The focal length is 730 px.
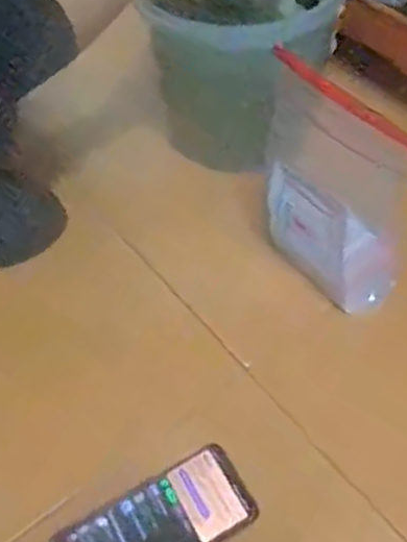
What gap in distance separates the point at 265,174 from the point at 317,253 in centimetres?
12.9

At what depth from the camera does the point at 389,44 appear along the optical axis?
36.00 inches

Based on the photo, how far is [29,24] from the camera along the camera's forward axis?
93.1 cm

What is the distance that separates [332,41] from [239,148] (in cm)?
18.9

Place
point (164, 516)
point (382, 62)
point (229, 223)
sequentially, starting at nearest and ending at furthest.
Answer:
point (164, 516) < point (382, 62) < point (229, 223)

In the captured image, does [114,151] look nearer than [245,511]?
No

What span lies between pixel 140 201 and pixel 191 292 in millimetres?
145

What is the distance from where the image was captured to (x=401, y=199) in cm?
95.7

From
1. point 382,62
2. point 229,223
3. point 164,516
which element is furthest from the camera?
point 229,223

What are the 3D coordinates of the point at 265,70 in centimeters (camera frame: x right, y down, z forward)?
(8.3, -26.7, 95.3)

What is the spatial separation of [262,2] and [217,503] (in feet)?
1.962

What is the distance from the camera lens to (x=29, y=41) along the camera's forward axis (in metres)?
0.941

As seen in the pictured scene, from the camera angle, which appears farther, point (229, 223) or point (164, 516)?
point (229, 223)

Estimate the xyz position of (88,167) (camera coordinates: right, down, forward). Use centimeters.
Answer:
(-15.9, -14.3, 100.4)

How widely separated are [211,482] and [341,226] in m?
0.426

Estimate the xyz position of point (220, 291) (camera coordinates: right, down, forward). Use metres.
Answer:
(0.024, 0.027, 1.024)

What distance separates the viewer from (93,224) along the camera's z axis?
1.021 metres

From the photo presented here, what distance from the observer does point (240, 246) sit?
102.3 centimetres

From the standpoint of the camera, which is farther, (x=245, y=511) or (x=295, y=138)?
(x=295, y=138)

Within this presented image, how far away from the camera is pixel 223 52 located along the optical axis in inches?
37.17

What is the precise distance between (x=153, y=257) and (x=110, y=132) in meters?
0.185

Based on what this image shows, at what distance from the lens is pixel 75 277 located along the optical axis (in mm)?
1043

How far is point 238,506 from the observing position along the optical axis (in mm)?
682
